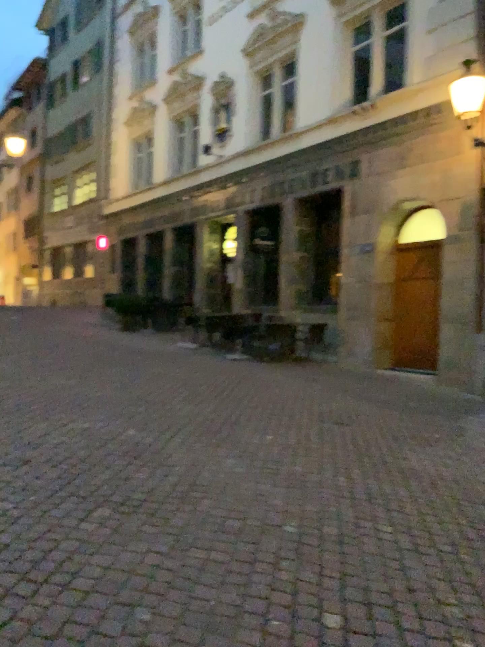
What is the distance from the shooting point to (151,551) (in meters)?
2.69

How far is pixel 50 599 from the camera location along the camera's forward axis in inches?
88.0

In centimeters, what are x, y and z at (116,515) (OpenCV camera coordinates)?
(-70, 112, 304)

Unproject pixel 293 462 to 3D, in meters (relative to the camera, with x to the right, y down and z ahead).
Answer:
(0.41, 1.17, 4.33)

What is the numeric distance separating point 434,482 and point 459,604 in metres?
1.71

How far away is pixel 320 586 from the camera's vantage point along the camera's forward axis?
2547mm

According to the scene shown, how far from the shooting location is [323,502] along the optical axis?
3.55 meters

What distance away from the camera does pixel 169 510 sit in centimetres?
318

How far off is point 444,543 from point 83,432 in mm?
2885

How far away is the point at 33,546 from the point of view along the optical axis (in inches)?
104

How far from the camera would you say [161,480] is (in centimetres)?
365

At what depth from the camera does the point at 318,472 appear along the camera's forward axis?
4148 mm

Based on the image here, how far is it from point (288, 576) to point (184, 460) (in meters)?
1.66

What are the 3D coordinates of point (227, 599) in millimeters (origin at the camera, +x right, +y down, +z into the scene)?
(-62, 1230, 2361)

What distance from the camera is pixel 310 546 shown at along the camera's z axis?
2932mm
